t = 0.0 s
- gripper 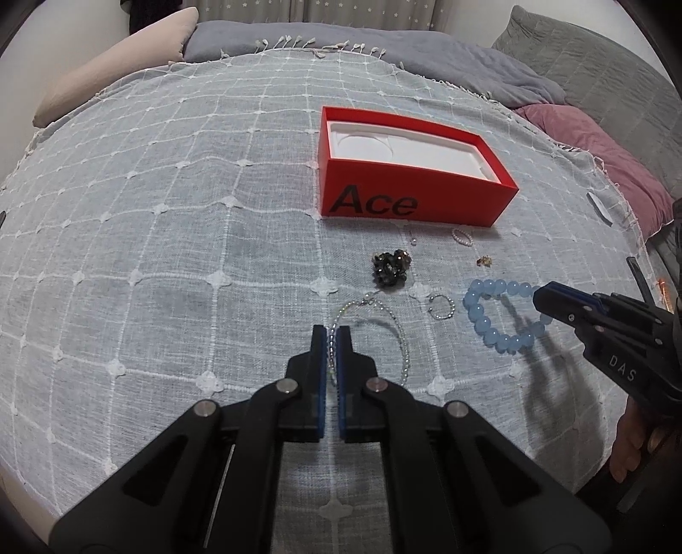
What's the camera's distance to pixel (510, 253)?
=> approx. 8.5 in
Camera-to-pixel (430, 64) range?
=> approx. 23.2 in
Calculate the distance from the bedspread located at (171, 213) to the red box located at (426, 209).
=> approx. 8.7 in
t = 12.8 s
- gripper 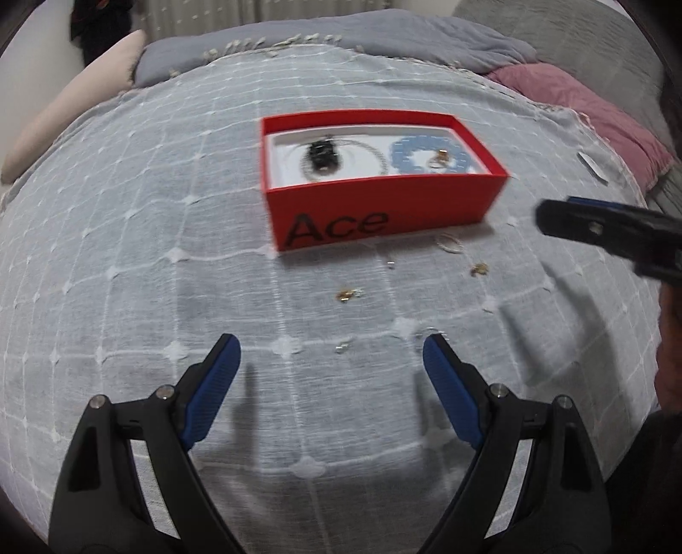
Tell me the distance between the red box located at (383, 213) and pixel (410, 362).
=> approx. 3.8 in
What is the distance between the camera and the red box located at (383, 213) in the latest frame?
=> approx. 6.6 in
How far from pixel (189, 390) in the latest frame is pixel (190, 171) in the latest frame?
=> approx. 9.1 in
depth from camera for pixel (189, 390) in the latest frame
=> approx. 2.8 in
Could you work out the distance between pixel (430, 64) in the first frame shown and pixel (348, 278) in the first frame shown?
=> approx. 32.2 in
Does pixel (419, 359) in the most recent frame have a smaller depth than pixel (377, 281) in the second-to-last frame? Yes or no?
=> yes
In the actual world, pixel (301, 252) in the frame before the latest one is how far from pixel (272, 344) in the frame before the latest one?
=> approx. 2.7 in
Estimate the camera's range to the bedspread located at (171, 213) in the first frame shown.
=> approx. 7.6 in
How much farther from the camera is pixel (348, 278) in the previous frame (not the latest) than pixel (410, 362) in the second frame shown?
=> 1.6 in
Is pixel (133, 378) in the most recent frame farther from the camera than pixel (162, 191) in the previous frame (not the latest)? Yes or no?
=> no
